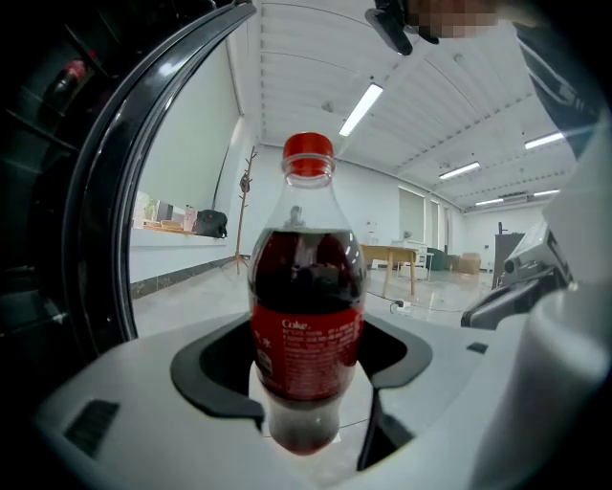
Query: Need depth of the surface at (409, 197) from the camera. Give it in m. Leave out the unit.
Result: 3.95
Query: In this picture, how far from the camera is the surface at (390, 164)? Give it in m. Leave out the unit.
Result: 3.41
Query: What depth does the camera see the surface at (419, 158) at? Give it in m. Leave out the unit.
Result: 2.75
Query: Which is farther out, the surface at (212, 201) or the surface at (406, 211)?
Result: surface at (406, 211)
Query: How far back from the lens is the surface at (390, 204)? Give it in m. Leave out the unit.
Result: 3.68
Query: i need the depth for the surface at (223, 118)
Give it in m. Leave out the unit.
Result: 1.43
